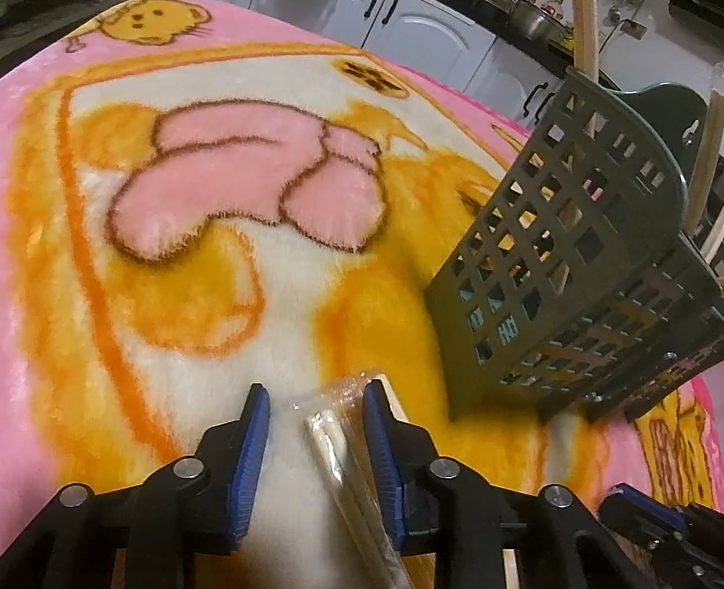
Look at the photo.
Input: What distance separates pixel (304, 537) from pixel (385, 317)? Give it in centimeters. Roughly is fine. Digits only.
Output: 9
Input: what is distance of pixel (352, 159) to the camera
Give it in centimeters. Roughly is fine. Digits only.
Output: 23
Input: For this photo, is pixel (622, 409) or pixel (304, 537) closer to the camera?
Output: pixel (304, 537)
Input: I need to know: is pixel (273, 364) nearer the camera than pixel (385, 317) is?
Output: yes
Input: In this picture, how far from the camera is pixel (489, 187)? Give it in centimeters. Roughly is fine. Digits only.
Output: 30
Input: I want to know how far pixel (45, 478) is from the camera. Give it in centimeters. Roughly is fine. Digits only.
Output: 7
